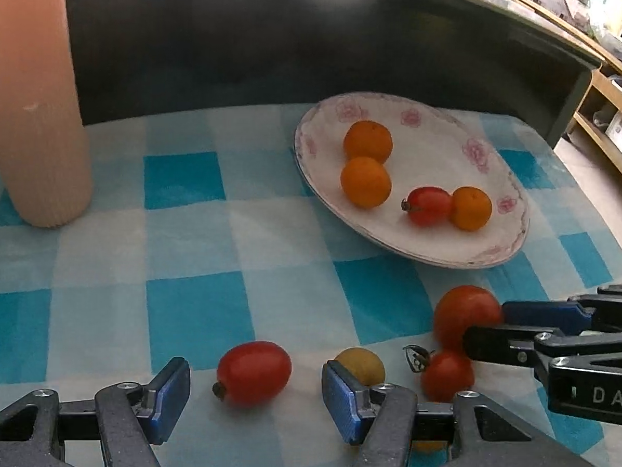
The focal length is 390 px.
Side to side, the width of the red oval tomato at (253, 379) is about 3.3 cm.
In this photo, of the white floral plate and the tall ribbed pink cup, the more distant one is the white floral plate.
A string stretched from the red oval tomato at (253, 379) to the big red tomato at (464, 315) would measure 11.5 cm.
